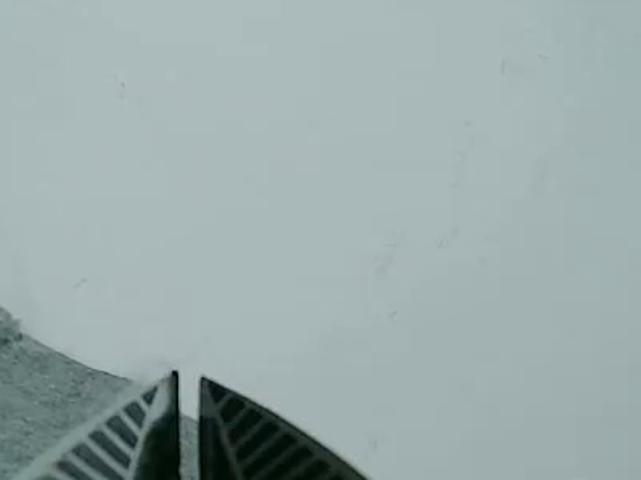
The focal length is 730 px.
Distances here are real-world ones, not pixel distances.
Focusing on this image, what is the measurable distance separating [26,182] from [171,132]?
90 millimetres

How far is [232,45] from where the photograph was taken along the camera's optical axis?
38.3 centimetres

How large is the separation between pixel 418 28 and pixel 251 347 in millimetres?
205

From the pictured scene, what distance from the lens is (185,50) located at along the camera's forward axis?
0.38m

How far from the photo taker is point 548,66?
387 millimetres

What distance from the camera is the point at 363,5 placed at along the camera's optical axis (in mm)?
378

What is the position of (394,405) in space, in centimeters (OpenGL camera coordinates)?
(4.5, -10.2, -44.9)

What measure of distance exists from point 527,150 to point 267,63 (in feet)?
0.48

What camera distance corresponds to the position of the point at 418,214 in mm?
414

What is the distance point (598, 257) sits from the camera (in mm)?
416

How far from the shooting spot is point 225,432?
0.12 meters

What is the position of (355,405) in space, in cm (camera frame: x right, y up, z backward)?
(2.2, -10.3, -45.1)

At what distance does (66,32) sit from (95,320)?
0.17m

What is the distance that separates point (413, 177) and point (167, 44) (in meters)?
0.15

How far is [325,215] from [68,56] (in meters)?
0.16

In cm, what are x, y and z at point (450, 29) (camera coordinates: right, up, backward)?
(6.5, 10.6, -38.2)

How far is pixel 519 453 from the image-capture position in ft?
1.48

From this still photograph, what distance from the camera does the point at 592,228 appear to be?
41.2 centimetres
